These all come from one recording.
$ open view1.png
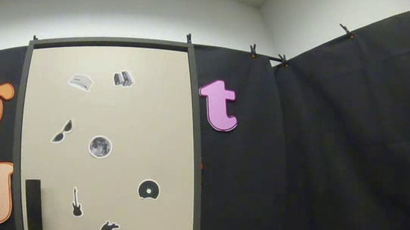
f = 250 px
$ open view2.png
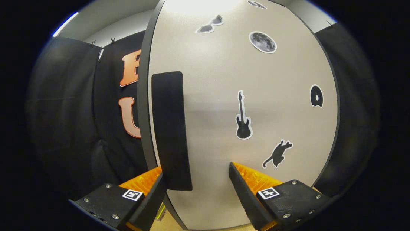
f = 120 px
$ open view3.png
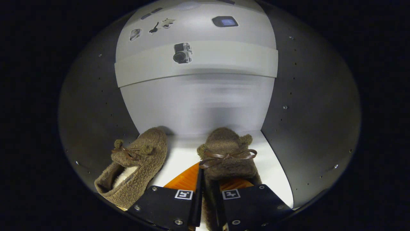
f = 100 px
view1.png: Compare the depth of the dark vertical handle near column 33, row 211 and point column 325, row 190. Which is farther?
Farther: point column 325, row 190
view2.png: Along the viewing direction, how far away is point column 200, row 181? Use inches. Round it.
It's roughly 6 inches from the lens.
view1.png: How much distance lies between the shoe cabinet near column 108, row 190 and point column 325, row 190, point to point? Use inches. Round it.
Around 37 inches.
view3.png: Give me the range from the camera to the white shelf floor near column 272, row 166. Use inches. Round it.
Its depth is about 6 inches.
